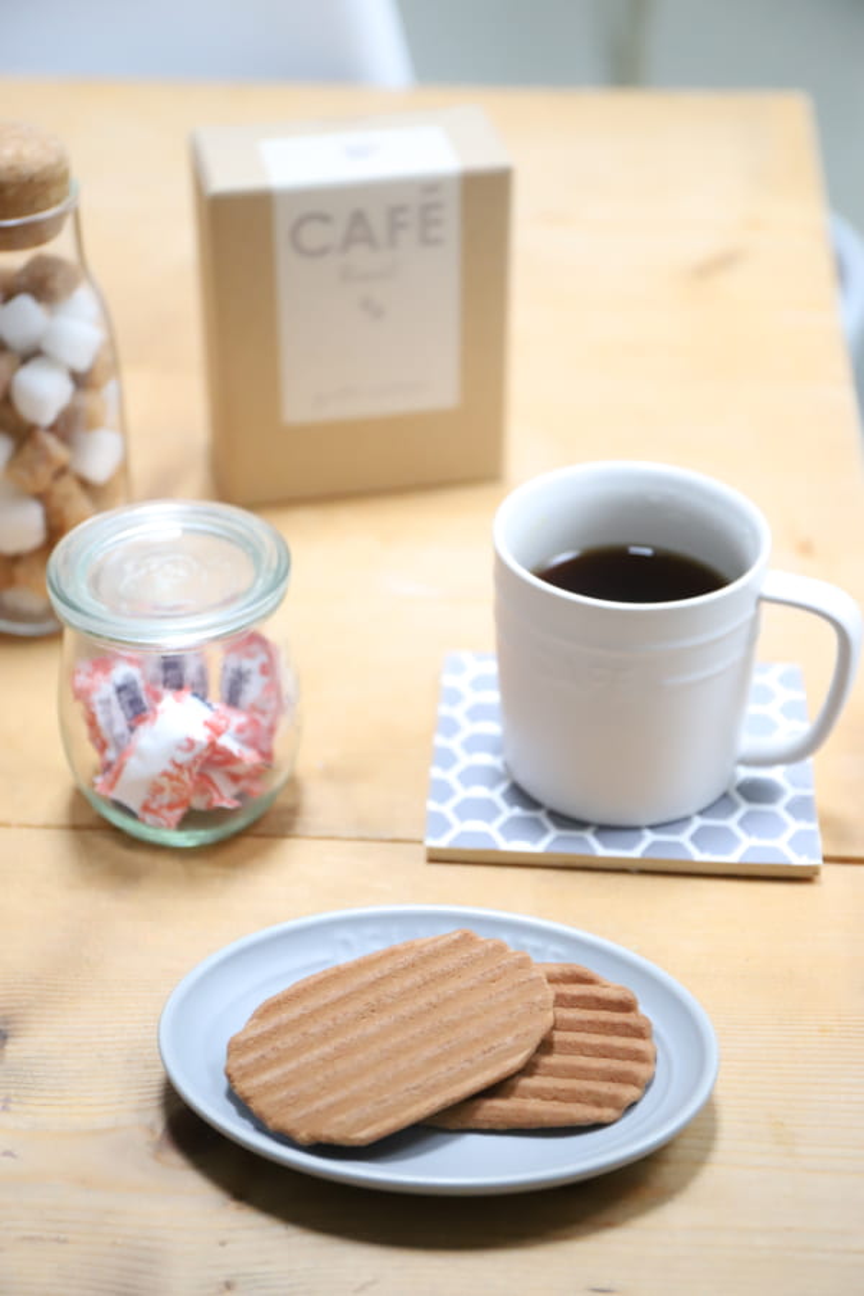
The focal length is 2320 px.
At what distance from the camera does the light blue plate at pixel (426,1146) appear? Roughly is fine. 59 cm or so.
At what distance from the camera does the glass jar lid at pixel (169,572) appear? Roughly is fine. 70 cm or so.
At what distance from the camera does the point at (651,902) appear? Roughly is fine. 68 cm or so.
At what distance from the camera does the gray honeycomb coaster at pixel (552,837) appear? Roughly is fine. 70 cm or so.
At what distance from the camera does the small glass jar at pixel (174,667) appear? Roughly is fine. 69 cm or so.
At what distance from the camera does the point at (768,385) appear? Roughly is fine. 93 cm or so.
